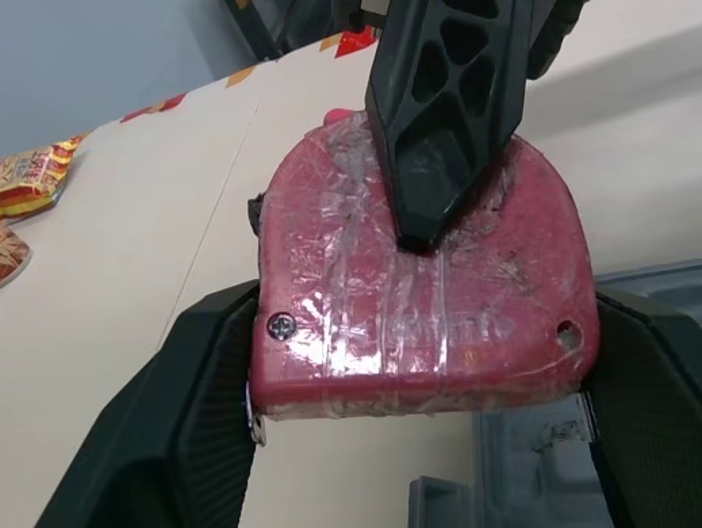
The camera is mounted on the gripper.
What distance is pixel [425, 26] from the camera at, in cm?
Its depth is about 9 centimetres.
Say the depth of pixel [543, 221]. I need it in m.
The camera is 0.09 metres from pixel [543, 221].
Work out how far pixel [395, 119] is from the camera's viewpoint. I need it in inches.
Close to 4 inches.
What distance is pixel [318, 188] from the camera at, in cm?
I'd estimate 9 centimetres.
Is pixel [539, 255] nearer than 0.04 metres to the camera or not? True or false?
false
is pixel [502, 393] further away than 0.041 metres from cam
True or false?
true
